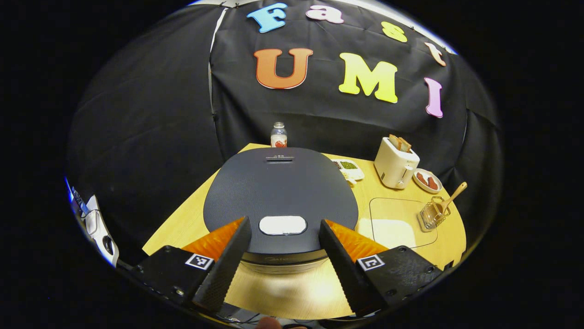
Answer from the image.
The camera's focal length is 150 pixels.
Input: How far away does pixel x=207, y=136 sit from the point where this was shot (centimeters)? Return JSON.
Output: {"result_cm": 78.6}
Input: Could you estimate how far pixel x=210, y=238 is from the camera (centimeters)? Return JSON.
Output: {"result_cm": 9.5}
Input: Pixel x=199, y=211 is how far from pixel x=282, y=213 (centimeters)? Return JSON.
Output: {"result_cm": 32.6}
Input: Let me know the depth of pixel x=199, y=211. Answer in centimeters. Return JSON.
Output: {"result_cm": 34.6}
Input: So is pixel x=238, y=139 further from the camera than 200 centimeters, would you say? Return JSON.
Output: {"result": false}
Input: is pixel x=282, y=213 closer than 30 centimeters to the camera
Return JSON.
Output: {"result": true}
